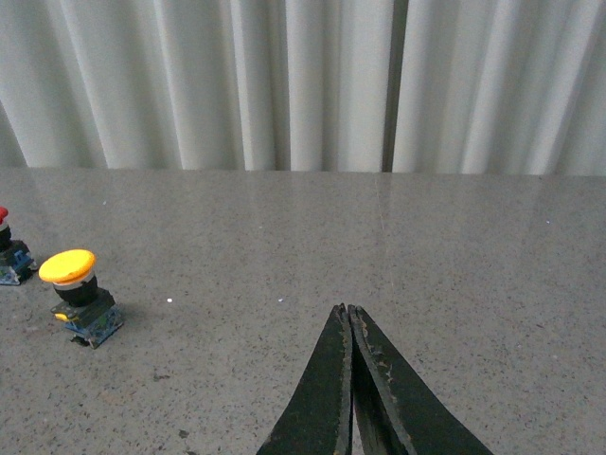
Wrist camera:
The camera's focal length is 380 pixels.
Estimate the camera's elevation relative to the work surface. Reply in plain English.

The camera is at 0.243m.

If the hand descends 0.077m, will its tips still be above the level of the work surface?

Yes.

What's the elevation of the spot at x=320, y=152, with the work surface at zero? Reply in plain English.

Its height is 0.021m.

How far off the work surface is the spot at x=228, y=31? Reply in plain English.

Its height is 0.216m.

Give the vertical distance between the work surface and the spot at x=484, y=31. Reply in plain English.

Its height is 0.213m.

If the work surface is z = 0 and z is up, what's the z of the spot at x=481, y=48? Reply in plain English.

It's 0.191m up.

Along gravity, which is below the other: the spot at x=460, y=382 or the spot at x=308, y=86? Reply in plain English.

The spot at x=460, y=382 is lower.

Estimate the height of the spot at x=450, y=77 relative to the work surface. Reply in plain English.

Its height is 0.148m.

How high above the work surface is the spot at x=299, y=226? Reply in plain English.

Its height is 0.000m.

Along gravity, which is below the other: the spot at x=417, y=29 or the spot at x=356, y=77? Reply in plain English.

It's the spot at x=356, y=77.

